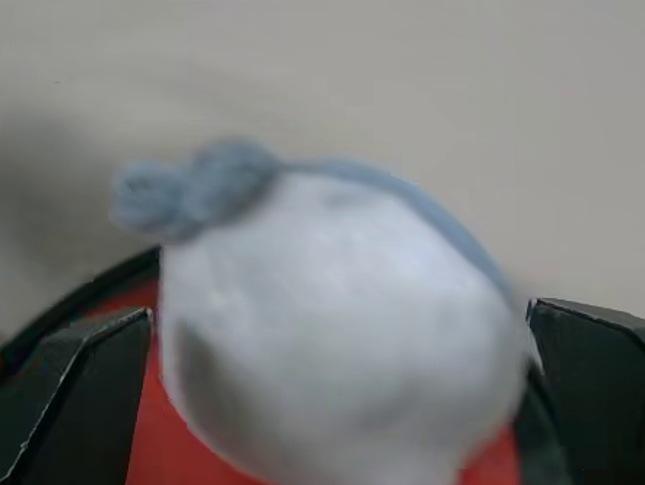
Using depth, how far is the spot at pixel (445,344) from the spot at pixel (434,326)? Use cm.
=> ~0.4 cm
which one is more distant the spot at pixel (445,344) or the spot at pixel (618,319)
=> The spot at pixel (445,344)
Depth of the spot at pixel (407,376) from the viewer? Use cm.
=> ~11.2 cm
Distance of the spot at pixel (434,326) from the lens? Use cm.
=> ~11.3 cm
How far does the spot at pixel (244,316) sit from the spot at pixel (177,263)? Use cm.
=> ~2.4 cm
